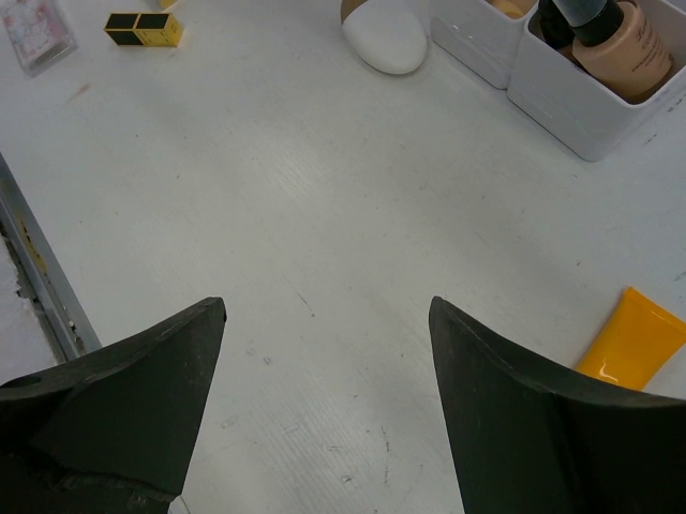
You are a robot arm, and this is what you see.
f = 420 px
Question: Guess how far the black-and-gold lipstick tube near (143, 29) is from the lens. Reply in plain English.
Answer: The range from the camera to the black-and-gold lipstick tube near (143, 29) is 16.4 in.

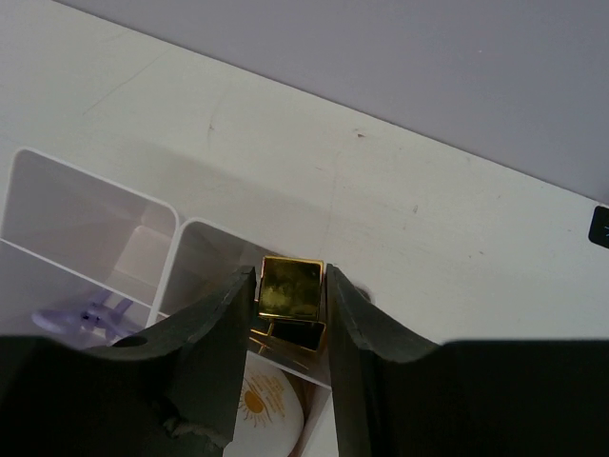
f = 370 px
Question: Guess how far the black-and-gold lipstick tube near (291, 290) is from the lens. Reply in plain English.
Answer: The range from the camera to the black-and-gold lipstick tube near (291, 290) is 5.4 in.

